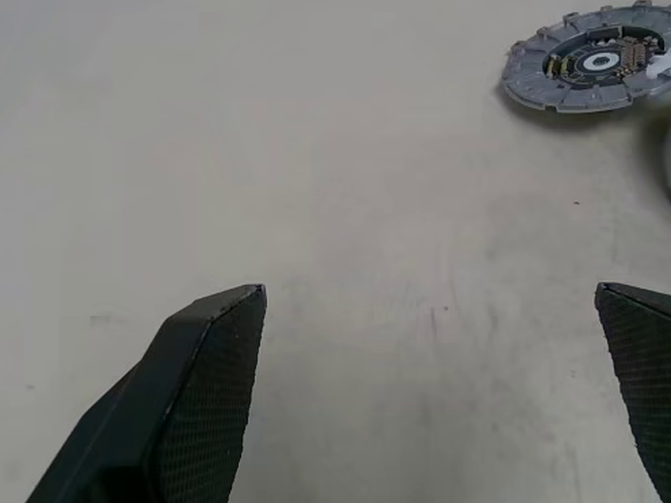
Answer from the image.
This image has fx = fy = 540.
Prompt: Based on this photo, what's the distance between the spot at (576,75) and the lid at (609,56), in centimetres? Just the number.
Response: 2.0

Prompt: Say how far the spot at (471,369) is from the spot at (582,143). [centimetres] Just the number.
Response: 12.1

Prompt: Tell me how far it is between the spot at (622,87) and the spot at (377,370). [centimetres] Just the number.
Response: 15.8

